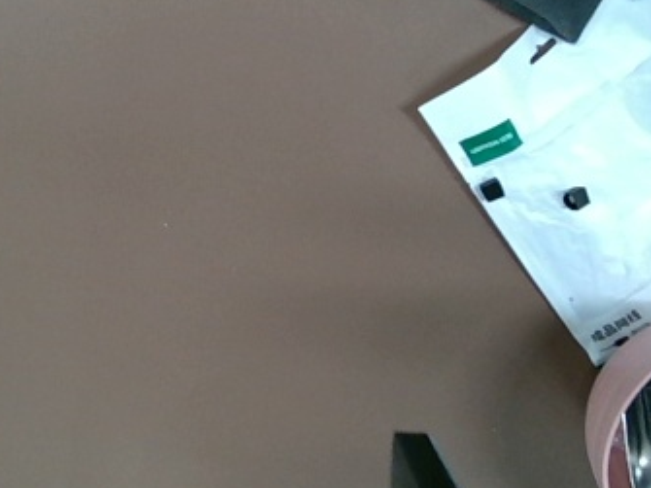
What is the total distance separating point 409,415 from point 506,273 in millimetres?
141

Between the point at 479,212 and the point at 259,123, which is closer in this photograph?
the point at 259,123

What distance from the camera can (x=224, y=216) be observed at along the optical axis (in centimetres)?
56.8

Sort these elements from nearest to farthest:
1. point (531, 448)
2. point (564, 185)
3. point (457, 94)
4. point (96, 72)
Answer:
point (96, 72)
point (457, 94)
point (564, 185)
point (531, 448)

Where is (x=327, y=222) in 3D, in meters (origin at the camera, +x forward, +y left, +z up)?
(0.582, 0.000, 0.017)

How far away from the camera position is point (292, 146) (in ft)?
1.838

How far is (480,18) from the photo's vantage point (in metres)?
0.552

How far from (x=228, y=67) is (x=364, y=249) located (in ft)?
0.575

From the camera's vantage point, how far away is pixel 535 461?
0.674 meters

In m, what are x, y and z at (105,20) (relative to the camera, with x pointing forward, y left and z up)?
(0.511, 0.156, 0.159)

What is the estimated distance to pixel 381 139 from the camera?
0.568m

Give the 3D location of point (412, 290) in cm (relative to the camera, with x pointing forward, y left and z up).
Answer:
(61.0, -6.7, -3.5)

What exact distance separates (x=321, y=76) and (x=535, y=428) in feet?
1.131

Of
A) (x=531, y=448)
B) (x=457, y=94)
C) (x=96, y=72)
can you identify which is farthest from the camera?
(x=531, y=448)

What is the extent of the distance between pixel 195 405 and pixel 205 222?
0.504 feet

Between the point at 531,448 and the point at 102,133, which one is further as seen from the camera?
the point at 531,448

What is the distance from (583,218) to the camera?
0.606m

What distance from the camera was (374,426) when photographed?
2.107 ft

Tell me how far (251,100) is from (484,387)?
303 mm

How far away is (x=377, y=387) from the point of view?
0.632m

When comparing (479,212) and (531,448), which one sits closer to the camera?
(479,212)

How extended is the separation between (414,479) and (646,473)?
0.533m

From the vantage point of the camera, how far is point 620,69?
1.882 feet
